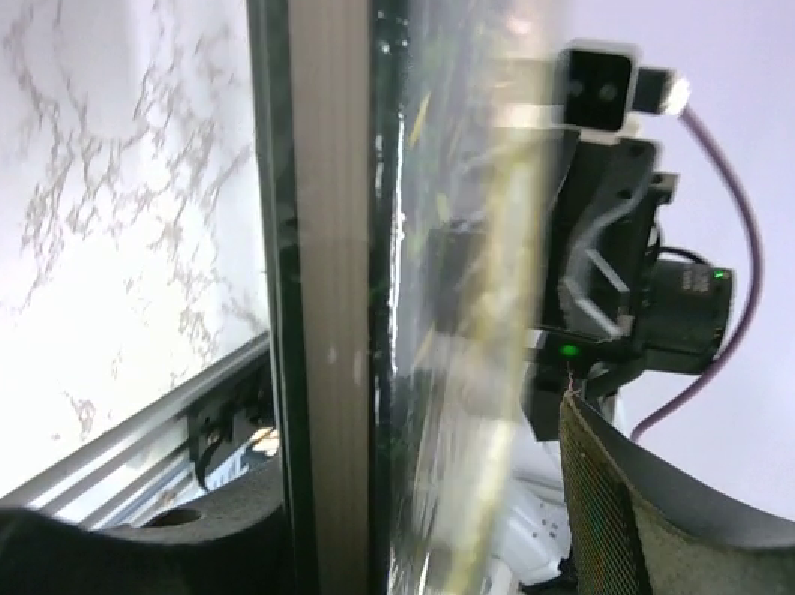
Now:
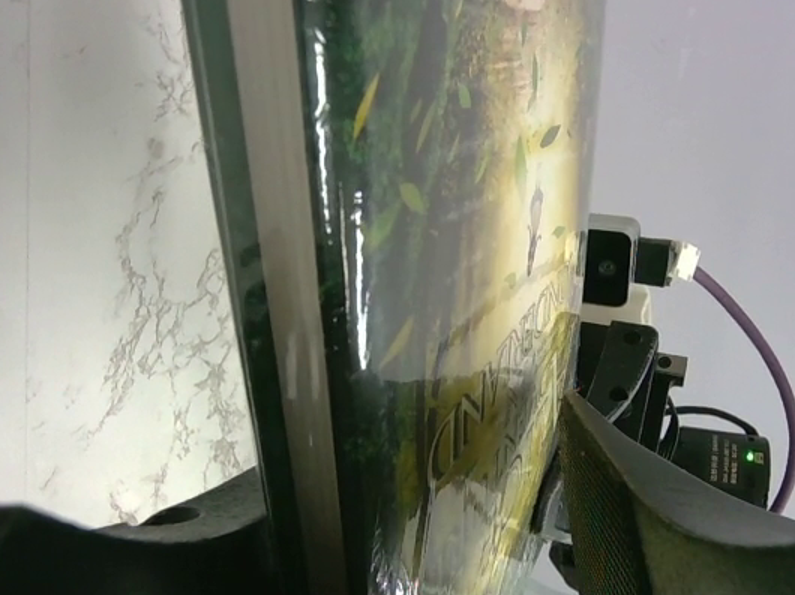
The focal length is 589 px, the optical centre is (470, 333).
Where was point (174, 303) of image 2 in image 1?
[105, 140]
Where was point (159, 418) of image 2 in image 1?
[105, 289]
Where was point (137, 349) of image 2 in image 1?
[62, 202]
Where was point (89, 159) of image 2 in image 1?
out of view
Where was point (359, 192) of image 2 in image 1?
moved
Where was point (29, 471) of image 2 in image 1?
out of view
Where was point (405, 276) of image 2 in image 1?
moved
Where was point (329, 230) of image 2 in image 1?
moved
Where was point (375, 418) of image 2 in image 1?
on the gripper
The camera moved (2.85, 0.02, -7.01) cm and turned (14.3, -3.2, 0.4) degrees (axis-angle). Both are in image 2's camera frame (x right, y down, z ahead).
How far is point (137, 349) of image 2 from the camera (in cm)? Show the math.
Same point in image 1: (62, 202)
Lens distortion: small
Without the rotation = (62, 202) rotated by (-14.3, 3.2, -0.4) degrees = (117, 356)
Disparity in x = 117 − 137 = -20 px
Pixels from centre = 117 − 470 = -353 px
Depth = (focal length × move right − pixels from centre × move ahead) ÷ disparity = (589 × 2.85 − (-353) × (-7.01)) ÷ (-20) = (1678.65 − 2474.53) ÷ (-20) = -795.88 ÷ (-20) = 39.8 cm
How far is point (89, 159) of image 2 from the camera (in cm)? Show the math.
Same point in image 1: out of view, so can't triangulate
Depth by eye ≈ 32.9 cm
